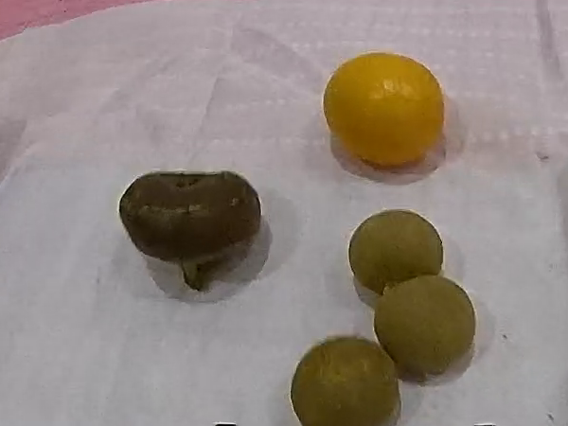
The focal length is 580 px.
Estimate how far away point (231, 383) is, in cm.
15.4
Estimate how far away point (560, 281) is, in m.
0.160
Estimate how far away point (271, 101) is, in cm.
21.7
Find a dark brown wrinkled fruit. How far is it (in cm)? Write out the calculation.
Position in the image: (189, 215)
Edge pixels: (158, 260), (221, 171)
Apparent size = sqrt((221 - 158)**2 + (260 - 171)**2) = 109 px
True size ~ 3.1 cm
Distance = focal length * true size / apparent size = 580 * 3.1 / 109 = 16.5 cm
